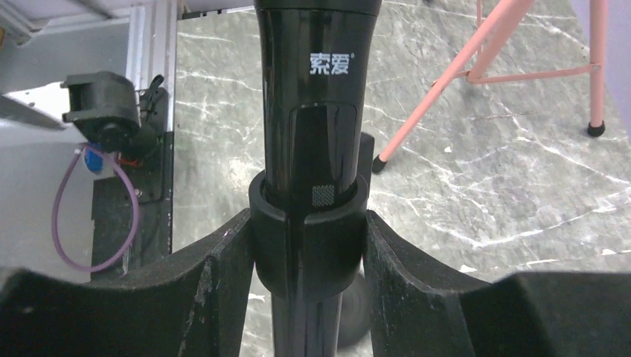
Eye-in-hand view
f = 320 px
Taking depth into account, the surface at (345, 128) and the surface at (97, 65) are 66 cm apart.
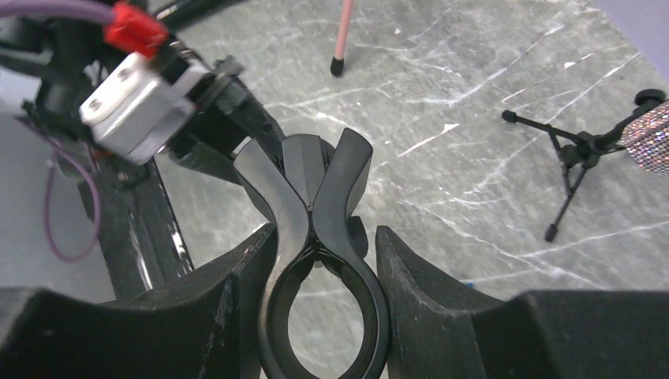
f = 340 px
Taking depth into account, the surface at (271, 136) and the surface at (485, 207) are 33 cm apart.
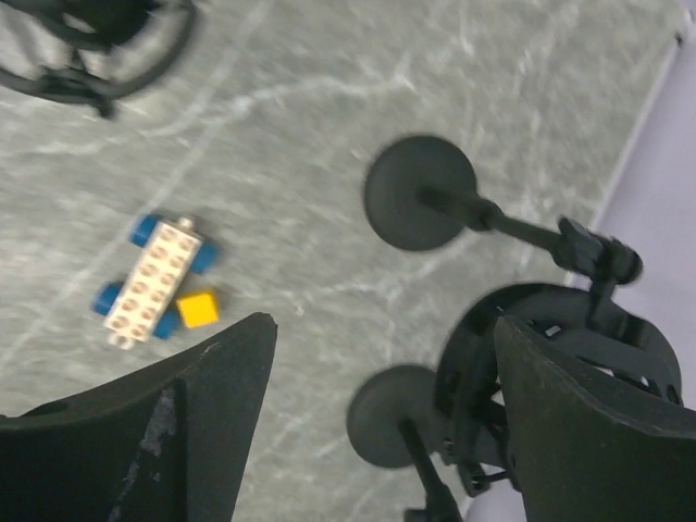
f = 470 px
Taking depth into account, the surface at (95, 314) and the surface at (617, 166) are 52 cm apart.
